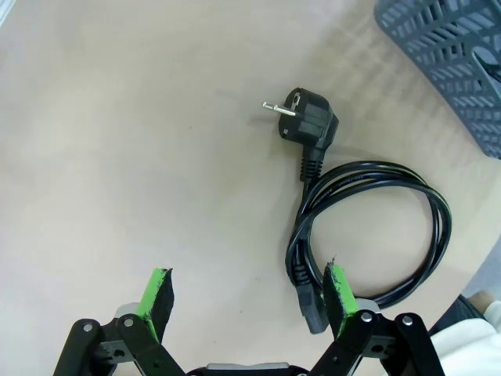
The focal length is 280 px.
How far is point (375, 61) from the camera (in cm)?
20.3
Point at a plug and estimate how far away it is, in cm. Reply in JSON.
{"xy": [308, 121], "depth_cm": 18.1}
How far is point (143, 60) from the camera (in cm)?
19.6
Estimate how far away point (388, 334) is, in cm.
9.1
